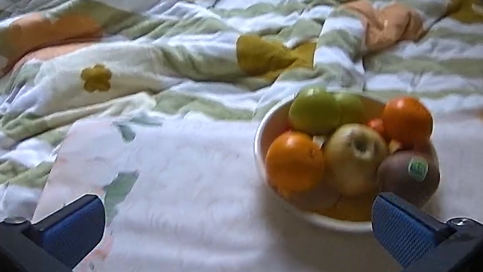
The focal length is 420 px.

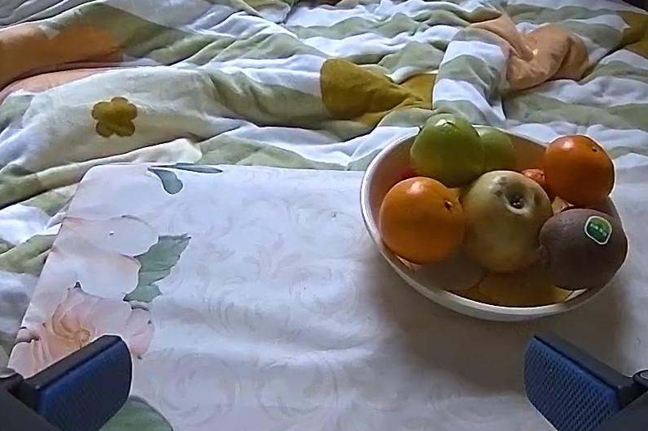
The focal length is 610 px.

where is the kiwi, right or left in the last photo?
right

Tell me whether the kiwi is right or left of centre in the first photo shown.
right

